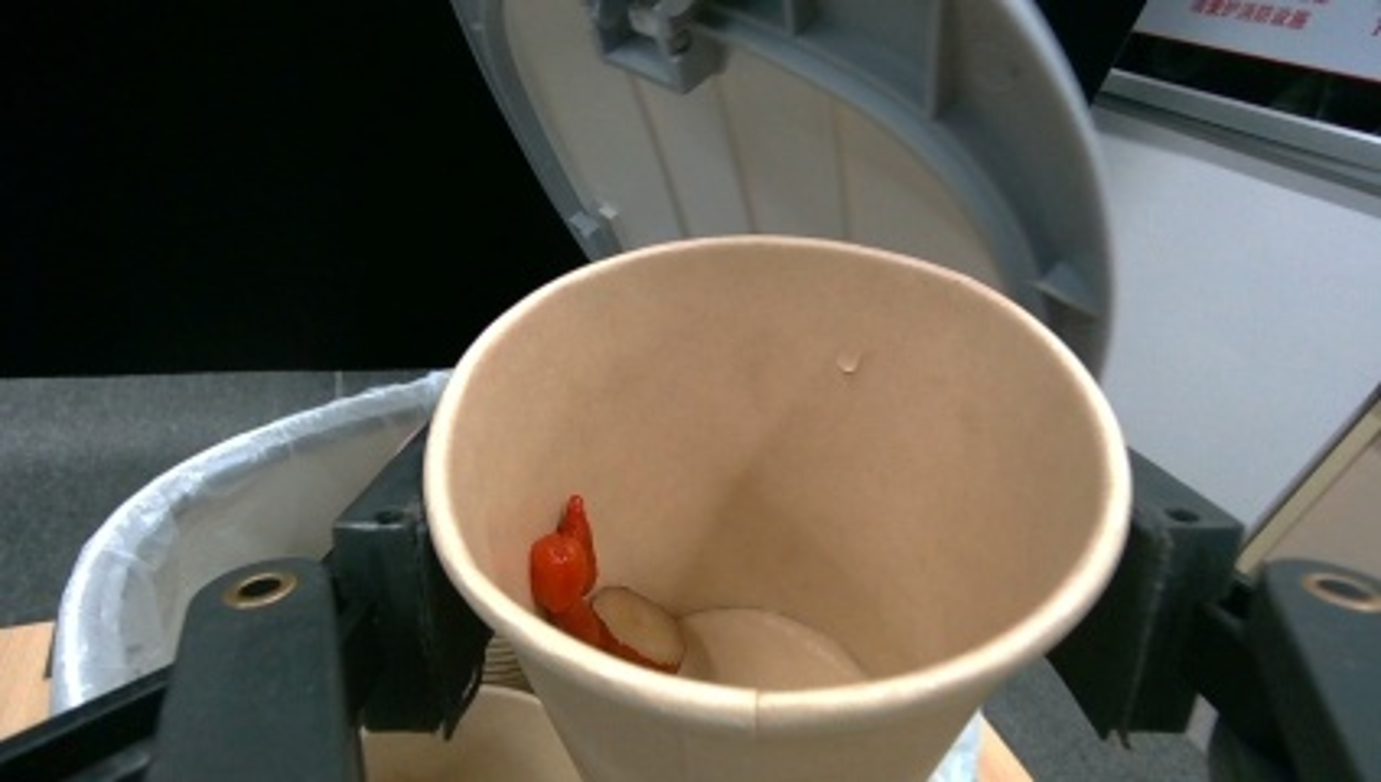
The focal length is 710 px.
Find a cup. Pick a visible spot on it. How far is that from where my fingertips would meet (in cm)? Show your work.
Where the fingertips would meet: pixel (744, 432), depth ≈ 11.2 cm
Cup: pixel (825, 431), depth ≈ 12.6 cm
Forward = object depth - fingertip depth = 12.6 - 11.2 = 1.4 cm
Right of the fingertips ≈ 1.6 cm
Down from the fingertips ≈ 0.1 cm
Total distance = √(forward² + right² + down²) = √(1.4² + 1.6² + 0.1²) = 2.1 cm
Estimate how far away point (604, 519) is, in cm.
12.7
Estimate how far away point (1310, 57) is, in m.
1.07
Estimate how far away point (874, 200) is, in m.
0.14
